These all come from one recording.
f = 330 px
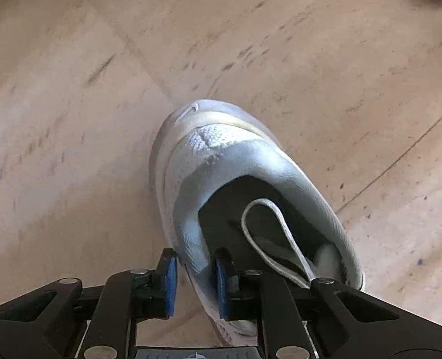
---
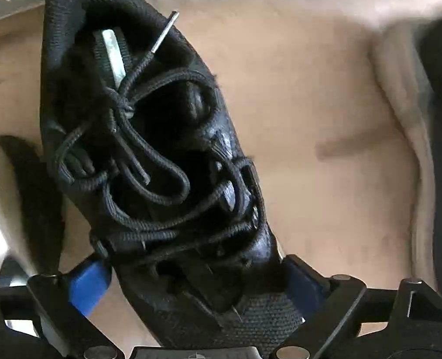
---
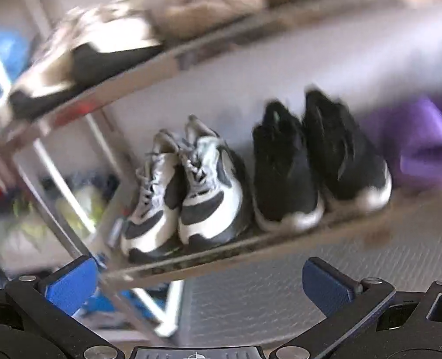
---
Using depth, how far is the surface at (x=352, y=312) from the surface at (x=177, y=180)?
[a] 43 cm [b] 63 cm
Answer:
a
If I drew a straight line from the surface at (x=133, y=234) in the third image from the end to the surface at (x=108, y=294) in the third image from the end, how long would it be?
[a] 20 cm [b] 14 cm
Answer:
b
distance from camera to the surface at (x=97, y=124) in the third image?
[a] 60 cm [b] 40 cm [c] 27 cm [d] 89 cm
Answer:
a
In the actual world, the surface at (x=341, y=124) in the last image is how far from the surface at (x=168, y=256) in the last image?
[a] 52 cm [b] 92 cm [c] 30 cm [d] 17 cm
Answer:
c
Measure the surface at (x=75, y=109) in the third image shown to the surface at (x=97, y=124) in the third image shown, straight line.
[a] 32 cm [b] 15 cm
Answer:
a
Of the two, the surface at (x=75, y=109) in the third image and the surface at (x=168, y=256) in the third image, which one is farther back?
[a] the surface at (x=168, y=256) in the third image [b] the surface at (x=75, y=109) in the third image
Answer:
a
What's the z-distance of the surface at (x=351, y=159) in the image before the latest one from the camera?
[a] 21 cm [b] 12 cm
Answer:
a
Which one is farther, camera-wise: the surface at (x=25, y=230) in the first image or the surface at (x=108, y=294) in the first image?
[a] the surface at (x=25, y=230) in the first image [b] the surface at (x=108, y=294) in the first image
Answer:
a
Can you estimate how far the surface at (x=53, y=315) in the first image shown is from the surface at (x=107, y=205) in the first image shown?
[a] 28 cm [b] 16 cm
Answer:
b
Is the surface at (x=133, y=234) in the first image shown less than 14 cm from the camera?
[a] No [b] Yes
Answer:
a
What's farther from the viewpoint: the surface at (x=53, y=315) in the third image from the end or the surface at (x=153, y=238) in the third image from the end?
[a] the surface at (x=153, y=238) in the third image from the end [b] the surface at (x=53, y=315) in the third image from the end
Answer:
a
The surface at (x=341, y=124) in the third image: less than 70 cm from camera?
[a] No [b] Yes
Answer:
b
